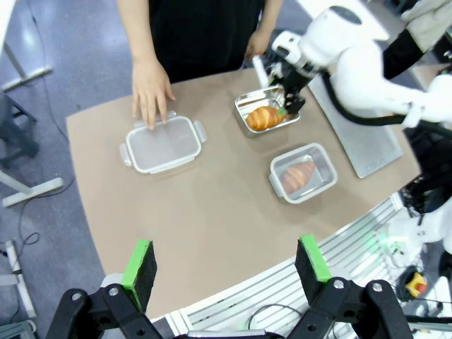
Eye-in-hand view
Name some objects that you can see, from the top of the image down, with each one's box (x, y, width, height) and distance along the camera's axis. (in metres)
- metal baking tray: [309, 77, 94, 101], 0.833 m
- metal container: [235, 85, 65, 53], 0.736 m
- gray stool: [0, 93, 39, 75], 1.177 m
- croissant: [246, 106, 40, 25], 0.713 m
- clear plastic container: [120, 112, 87, 62], 0.680 m
- clear plastic container: [269, 143, 69, 61], 0.724 m
- croissant: [281, 161, 35, 33], 0.679 m
- yellow emergency stop button: [405, 273, 22, 25], 0.786 m

